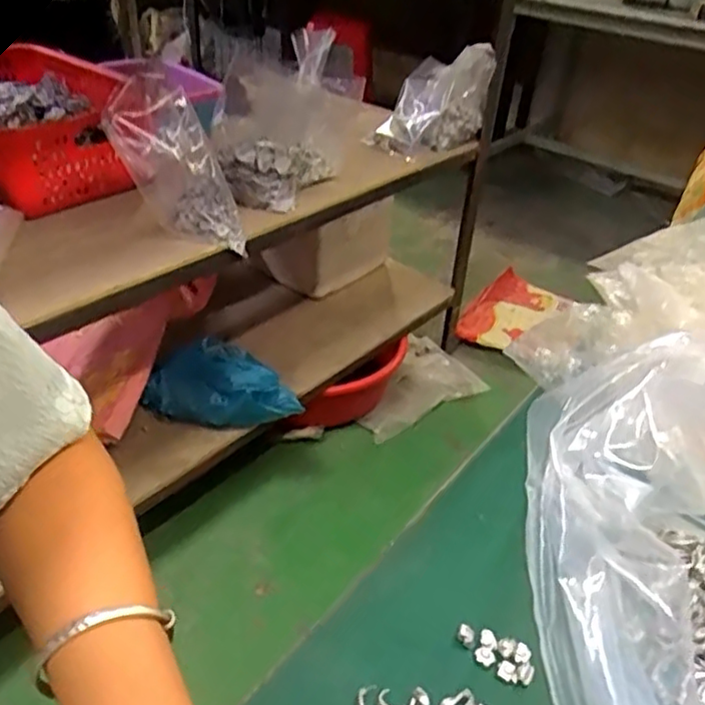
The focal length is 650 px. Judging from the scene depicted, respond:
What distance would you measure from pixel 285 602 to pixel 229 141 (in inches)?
30.87

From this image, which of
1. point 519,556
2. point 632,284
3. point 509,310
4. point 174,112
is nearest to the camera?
point 519,556

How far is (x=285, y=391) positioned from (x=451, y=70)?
723 mm

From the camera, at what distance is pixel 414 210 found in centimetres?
228.2

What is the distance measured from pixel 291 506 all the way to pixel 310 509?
39mm

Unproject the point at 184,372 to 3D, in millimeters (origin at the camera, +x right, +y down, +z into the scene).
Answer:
(-313, 36, 1209)

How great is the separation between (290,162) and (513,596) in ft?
2.747

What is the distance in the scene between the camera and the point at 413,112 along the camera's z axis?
1343 mm

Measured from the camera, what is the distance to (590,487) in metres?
0.252

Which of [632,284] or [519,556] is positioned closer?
[519,556]

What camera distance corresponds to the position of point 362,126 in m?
1.388

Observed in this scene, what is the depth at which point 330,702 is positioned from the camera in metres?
0.312

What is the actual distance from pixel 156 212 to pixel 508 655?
2.600 feet

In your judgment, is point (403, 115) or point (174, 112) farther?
point (403, 115)

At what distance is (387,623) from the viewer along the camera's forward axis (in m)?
0.348

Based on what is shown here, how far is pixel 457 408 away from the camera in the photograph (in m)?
1.565

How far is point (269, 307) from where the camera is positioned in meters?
1.554

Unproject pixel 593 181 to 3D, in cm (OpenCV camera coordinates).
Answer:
(86.8, -61.5, 233.7)

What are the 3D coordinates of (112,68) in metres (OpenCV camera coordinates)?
(-0.406, -0.480, 1.096)

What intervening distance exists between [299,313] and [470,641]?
1.224 m

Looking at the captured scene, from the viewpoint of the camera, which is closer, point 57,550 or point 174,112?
point 57,550

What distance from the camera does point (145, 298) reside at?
130.5 cm

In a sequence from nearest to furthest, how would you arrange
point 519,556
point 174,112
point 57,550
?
point 57,550 → point 519,556 → point 174,112
